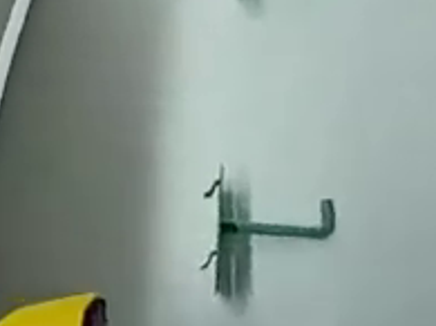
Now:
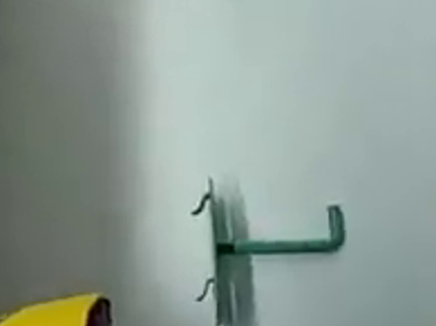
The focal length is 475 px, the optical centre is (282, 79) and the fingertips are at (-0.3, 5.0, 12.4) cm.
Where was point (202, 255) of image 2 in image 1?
[210, 233]
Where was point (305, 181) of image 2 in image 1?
[308, 182]
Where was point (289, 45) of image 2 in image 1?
[301, 63]
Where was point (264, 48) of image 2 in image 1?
[279, 64]
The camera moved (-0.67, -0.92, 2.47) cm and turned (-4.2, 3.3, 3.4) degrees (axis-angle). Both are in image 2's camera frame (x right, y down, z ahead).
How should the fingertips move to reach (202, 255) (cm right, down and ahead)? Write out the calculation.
Same point in image 1: (210, 233)
Lens distortion: noticeable, but triangulation still works here
Without the rotation = (210, 233) rotated by (4.2, -3.3, -3.4) degrees = (192, 201)
Disparity in y = 201 − 255 = -54 px
Pixels from centre = 201 − 79 = 122 px
Depth = (focal length × move down − pixels from centre × move ahead) ÷ disparity = (475 × (-0.92) − 122 × 2.47) ÷ (-54) = (-437 − 301.34) ÷ (-54) = -738.34 ÷ (-54) = 13.7 cm
Right of the camera ≈ -2.4 cm
Down from the camera ≈ 5.4 cm
Offset = (right, down, depth) − fingertips = (-2.4, 5.4, 13.7) − (-0.3, 5.0, 12.4) = (-2.1, 0.4, 1.3) cm
Between the fingers? maybe
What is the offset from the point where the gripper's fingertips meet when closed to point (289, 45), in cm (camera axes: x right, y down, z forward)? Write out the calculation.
Same point in image 1: (301, 63)
Lens distortion: small
Without the rotation = (301, 63) rotated by (4.2, -3.3, -3.4) degrees = (272, 28)
Disparity in x = 272 − 289 = -17 px
Pixels from centre = 272 − 282 = -10 px
Depth = (focal length × move right − pixels from centre × move ahead) ÷ disparity = (475 × (-0.67) − (-10) × 2.47) ÷ (-17) = (-318.25 − (-24.7)) ÷ (-17) = -293.55 ÷ (-17) = 17.3 cm
Right of the camera = (x − centre x) × depth ÷ focal length = (289 − 282) × 17.3 ÷ 475 = 0.3 cm
Down from the camera = (y − centre y) × depth ÷ focal length = (45 − 79) × 17.3 ÷ 475 = -1.2 cm
Offset = (right, down, depth) − fingertips = (0.3, -1.2, 17.3) − (-0.3, 5.0, 12.4) = (0.6, -6.2, 4.9) cm
Between the fingers? no
